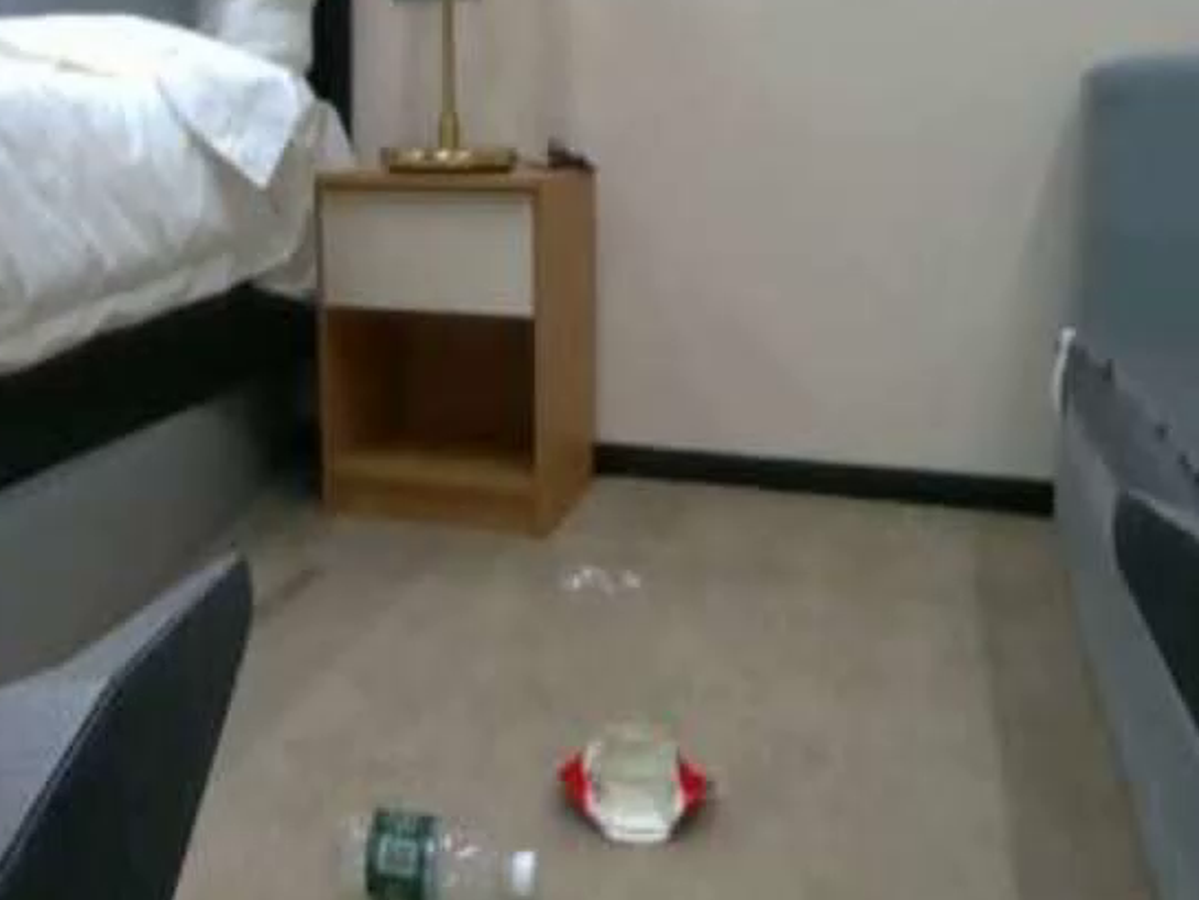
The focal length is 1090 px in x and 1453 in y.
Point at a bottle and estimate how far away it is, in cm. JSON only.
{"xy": [421, 868], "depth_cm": 93.6}
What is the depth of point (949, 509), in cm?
191.8
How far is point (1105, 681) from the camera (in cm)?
117.8
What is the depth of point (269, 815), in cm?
108.3
